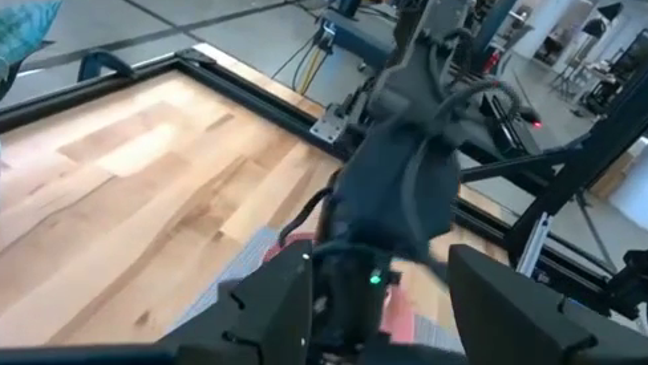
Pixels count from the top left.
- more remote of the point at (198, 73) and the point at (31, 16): the point at (198, 73)
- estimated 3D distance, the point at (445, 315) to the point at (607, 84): 4628mm
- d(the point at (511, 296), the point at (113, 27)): 3229mm
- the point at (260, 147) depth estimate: 735mm
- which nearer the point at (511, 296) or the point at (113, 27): the point at (511, 296)
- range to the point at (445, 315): 598mm
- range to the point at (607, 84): 4170mm
